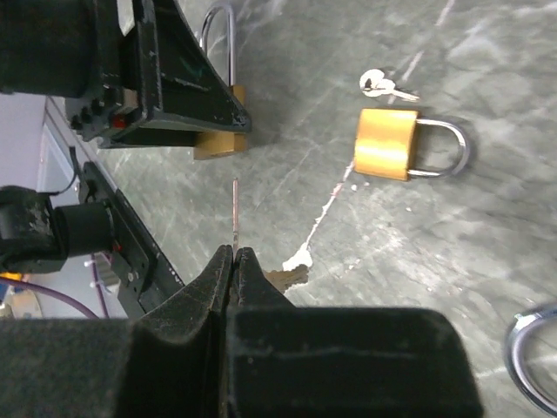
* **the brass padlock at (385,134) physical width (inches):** 1.4
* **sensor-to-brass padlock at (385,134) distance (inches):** 7.9
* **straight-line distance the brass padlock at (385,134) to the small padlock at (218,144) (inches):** 4.6
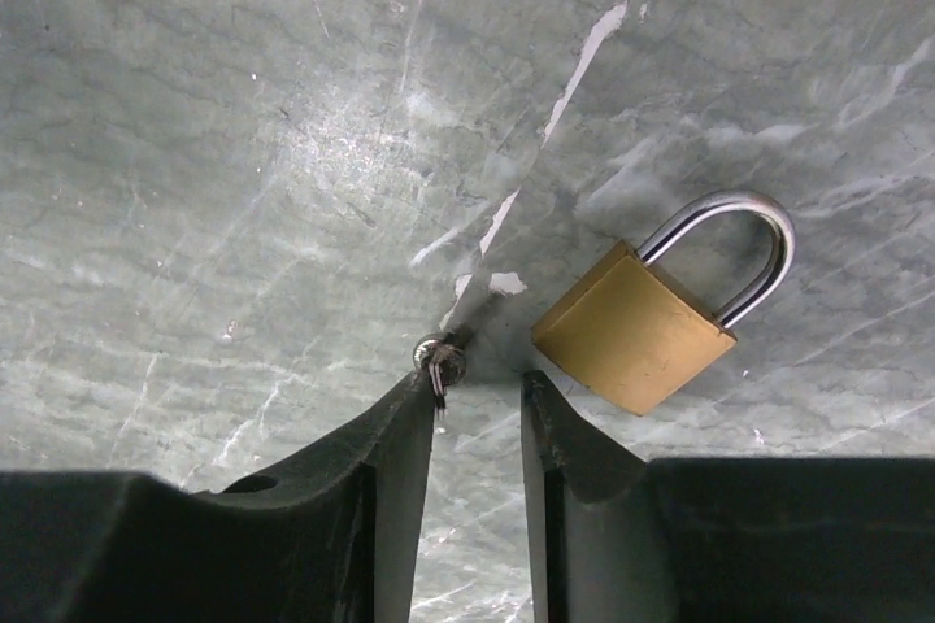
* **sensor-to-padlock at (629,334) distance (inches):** 5.1
